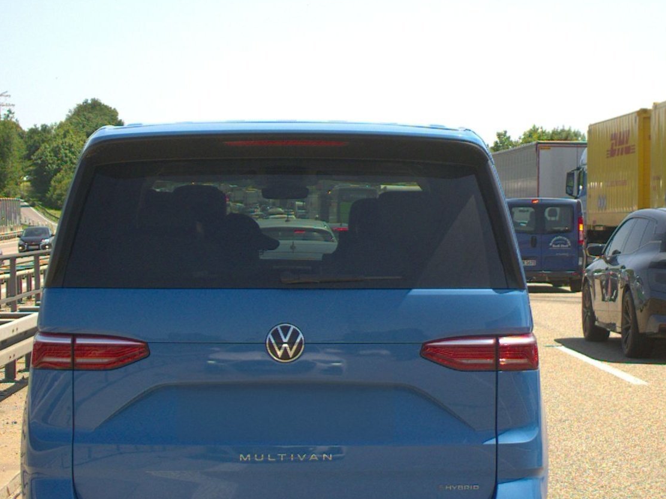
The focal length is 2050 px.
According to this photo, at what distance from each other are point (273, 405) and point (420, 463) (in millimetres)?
531

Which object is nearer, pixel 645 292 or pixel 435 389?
pixel 435 389

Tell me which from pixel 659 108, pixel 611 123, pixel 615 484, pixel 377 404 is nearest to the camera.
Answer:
pixel 377 404

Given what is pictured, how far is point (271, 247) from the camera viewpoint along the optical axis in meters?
6.95

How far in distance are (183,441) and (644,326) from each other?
55.4 feet

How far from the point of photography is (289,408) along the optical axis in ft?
23.0

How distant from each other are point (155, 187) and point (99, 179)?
193 mm

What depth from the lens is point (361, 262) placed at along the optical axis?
6903 mm

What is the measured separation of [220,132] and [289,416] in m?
1.05

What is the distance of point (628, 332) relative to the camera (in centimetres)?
2572

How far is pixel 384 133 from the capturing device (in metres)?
7.42

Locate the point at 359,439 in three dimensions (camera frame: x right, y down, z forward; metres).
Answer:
(0.09, 0.63, 6.86)

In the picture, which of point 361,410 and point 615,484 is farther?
point 615,484

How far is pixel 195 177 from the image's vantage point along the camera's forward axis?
703 cm

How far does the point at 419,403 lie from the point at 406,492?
302 mm

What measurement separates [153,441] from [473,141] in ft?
5.20

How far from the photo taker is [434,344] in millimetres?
6869

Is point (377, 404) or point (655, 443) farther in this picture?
point (655, 443)

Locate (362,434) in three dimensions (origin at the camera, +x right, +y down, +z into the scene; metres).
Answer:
(0.10, 0.61, 6.88)

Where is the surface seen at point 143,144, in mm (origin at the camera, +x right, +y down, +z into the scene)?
(-645, -357, 6988)

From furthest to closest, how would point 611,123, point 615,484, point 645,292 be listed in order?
point 611,123 > point 645,292 > point 615,484

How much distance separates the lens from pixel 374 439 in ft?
22.5

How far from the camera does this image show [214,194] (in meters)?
6.93
